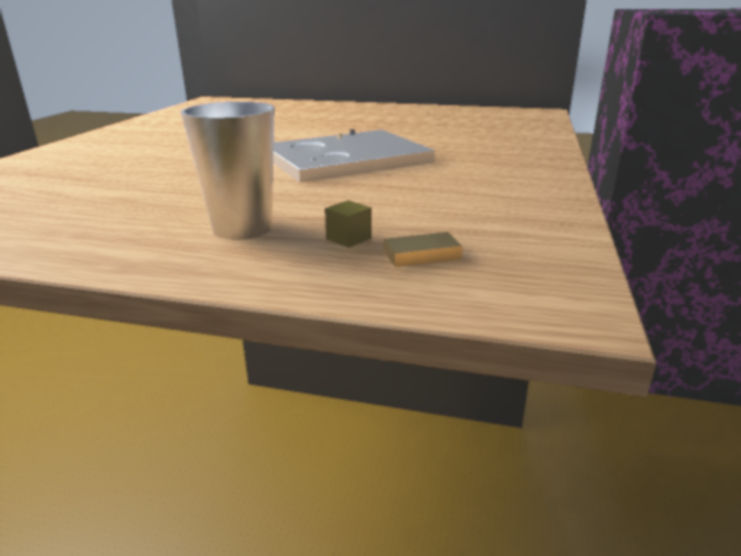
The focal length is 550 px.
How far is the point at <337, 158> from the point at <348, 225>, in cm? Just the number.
26

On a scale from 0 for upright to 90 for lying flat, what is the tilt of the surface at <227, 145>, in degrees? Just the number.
6

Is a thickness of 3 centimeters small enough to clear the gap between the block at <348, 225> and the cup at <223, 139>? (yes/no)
yes

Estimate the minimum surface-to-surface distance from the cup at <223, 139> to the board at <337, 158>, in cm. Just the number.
12

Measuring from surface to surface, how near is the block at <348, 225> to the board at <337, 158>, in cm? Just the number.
17

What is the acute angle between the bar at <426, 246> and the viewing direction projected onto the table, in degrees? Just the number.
76

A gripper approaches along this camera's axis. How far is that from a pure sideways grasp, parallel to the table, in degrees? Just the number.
27

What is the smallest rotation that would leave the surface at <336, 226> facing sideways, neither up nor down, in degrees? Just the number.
0

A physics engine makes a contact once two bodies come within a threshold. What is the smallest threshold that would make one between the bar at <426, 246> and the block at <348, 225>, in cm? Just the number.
3

